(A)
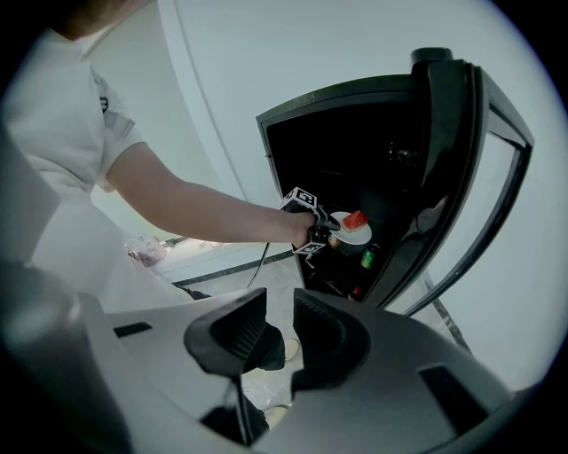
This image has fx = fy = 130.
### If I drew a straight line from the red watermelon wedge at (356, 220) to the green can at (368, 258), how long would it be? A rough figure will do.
Straight-line distance, the red watermelon wedge at (356, 220) to the green can at (368, 258): 19 centimetres.

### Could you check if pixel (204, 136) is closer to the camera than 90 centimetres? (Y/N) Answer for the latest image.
Y

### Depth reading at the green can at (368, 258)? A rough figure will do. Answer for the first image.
The camera is separated from the green can at (368, 258) by 47 centimetres.

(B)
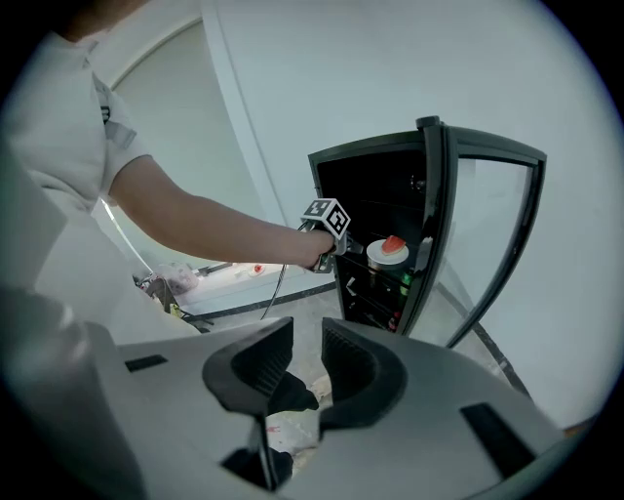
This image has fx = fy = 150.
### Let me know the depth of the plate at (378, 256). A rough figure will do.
The range from the camera to the plate at (378, 256) is 52 centimetres.

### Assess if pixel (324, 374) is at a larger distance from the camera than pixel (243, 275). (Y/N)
N

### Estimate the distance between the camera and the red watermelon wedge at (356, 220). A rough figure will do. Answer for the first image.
In camera coordinates, the red watermelon wedge at (356, 220) has a depth of 40 centimetres.

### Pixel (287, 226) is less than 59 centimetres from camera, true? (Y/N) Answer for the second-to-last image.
Y

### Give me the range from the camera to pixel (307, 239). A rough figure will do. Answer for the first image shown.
The camera is separated from pixel (307, 239) by 30 centimetres.

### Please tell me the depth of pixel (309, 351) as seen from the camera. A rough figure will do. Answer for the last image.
Pixel (309, 351) is at a depth of 91 centimetres.

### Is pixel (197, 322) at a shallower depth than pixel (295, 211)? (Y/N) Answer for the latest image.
N

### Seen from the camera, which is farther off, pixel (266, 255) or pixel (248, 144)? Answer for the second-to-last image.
When pixel (266, 255) and pixel (248, 144) are compared by camera distance, the farther is pixel (266, 255).

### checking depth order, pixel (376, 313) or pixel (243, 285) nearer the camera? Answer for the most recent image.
Out of pixel (376, 313) and pixel (243, 285), closest to the camera is pixel (376, 313).

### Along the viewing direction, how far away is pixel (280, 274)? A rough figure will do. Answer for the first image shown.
Judging by eye, pixel (280, 274) is 114 centimetres from the camera.

